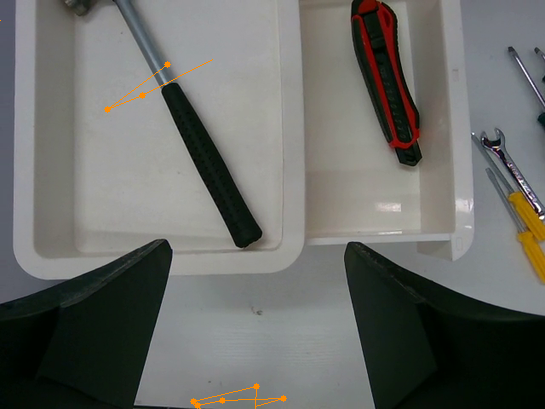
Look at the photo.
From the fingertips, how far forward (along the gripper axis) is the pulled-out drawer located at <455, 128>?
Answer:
Roughly 11.8 centimeters
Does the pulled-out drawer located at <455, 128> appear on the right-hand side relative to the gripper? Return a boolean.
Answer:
True
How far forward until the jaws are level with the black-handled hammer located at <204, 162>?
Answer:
Roughly 9.1 centimeters
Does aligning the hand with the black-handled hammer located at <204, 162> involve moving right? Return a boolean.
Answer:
False
